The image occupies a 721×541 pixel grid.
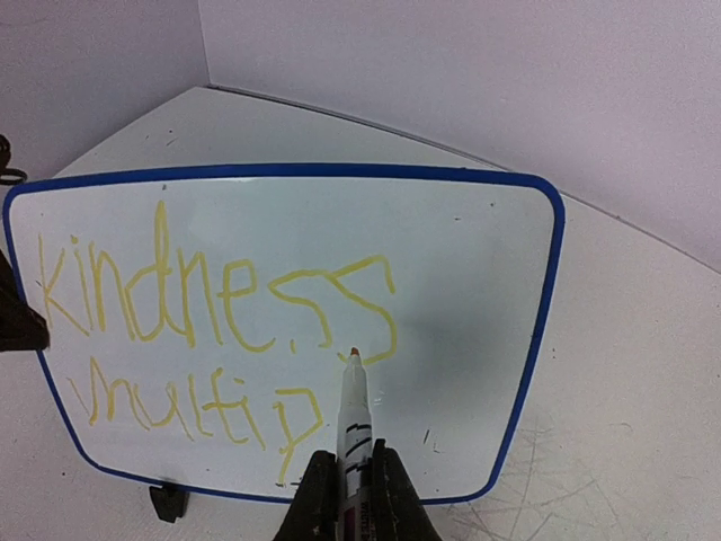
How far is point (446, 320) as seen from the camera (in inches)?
6.85

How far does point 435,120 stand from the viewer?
55.8 cm

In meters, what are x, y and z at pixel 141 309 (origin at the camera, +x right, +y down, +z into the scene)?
(-0.106, 0.019, 0.175)

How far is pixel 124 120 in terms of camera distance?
2.036 ft

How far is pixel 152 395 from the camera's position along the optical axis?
19.5cm

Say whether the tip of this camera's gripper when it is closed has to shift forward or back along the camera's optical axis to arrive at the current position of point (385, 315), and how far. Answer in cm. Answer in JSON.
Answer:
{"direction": "forward", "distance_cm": 8.0}

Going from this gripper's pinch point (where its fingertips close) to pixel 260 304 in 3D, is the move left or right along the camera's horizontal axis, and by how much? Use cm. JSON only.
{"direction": "left", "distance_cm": 4.4}

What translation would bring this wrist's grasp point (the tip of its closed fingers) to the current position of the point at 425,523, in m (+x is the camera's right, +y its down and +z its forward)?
(0.011, -0.004, -0.033)

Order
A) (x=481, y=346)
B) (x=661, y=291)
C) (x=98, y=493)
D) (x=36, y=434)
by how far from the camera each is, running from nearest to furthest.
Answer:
(x=481, y=346) < (x=98, y=493) < (x=36, y=434) < (x=661, y=291)

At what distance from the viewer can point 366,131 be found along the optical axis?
0.56m

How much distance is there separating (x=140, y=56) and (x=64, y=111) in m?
0.18

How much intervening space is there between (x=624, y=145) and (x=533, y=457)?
41.5 cm

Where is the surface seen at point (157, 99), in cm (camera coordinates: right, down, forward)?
(-39.9, -35.2, 67.0)

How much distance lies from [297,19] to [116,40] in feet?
1.09

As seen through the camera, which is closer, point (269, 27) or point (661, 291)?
point (661, 291)

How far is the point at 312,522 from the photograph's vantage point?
0.06 metres

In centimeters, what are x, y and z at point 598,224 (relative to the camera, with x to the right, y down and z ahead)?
(32.5, -6.3, 44.1)

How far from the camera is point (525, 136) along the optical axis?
0.49 meters

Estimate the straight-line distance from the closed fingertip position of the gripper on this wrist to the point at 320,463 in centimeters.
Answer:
1.7

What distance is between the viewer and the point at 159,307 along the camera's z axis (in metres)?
0.17

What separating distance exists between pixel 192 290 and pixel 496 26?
482mm

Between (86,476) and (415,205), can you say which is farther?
(86,476)

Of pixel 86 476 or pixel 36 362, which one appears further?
pixel 36 362

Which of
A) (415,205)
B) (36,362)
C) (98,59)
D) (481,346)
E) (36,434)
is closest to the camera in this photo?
(415,205)

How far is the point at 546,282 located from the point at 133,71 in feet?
2.50

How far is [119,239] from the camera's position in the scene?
16.2 cm

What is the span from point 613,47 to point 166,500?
24.82 inches
